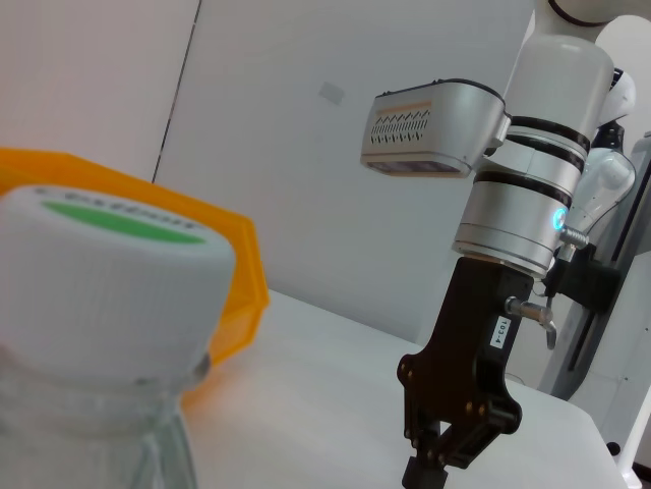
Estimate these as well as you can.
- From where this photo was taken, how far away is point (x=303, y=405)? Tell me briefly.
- Around 48.6 centimetres.
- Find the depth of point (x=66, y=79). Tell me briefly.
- 59.9 centimetres from the camera.
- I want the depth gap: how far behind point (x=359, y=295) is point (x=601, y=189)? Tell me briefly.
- That's about 89.3 centimetres.
